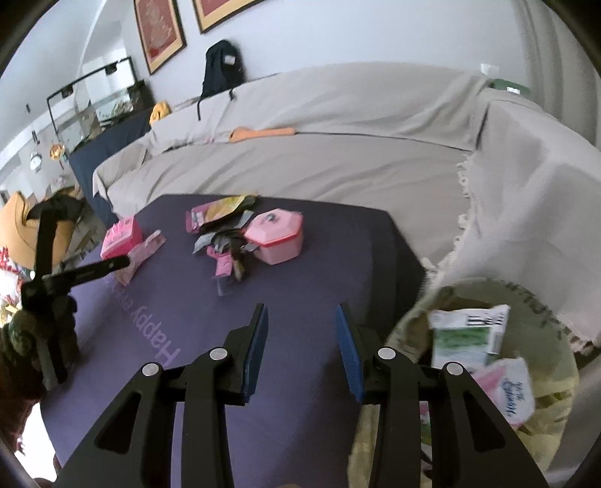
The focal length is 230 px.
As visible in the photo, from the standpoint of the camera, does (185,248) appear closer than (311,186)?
Yes

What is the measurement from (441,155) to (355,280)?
52.3 cm

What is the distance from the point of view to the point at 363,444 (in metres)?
0.132

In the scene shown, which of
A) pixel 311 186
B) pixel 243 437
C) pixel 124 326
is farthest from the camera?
pixel 311 186

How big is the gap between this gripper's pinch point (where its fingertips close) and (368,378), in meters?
0.064

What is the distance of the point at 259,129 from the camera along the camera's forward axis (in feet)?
3.192

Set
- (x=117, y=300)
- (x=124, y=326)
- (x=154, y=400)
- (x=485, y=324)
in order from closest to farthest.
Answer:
1. (x=154, y=400)
2. (x=485, y=324)
3. (x=124, y=326)
4. (x=117, y=300)

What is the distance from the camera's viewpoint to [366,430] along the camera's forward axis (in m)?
0.140

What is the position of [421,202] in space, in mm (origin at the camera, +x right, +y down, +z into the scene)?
(216, -91, 373)

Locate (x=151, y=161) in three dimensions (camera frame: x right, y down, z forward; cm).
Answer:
(-102.0, -61.6, 125.0)

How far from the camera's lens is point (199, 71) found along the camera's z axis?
44.93 inches

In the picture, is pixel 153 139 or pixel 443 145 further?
pixel 153 139

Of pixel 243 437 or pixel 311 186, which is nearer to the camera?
pixel 243 437

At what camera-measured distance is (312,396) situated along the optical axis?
0.144 meters

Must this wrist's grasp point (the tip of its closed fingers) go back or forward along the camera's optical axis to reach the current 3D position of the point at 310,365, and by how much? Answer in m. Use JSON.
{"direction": "forward", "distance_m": 0.035}

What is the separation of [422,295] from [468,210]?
20.4cm

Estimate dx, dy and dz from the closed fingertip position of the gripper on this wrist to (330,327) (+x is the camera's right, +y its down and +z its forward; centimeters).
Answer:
(2.3, 2.7, 6.0)

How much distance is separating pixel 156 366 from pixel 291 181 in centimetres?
48.7

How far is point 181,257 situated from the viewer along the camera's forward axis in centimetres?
30.7

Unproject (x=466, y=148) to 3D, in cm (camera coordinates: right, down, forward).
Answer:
(51.9, -32.9, 54.2)

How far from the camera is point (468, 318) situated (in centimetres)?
16.2

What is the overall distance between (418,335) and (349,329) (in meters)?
0.113

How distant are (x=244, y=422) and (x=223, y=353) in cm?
10.6

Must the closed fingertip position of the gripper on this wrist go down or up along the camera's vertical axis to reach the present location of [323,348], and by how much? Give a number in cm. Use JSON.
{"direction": "down", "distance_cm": 4.0}

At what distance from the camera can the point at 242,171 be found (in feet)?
2.010

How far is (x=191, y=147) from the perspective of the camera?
112.4 cm

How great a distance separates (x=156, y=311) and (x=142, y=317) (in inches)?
0.86
